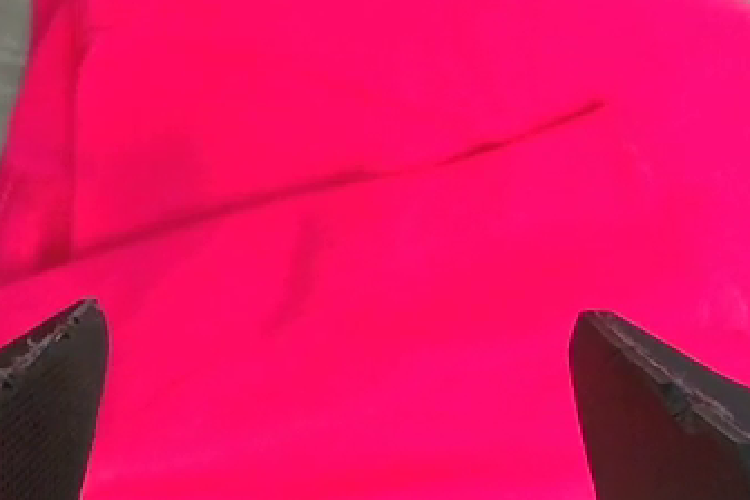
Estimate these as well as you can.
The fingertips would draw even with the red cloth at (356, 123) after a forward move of 9.9 cm.
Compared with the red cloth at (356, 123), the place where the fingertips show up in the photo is lower.
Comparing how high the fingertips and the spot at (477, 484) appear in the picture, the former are higher.
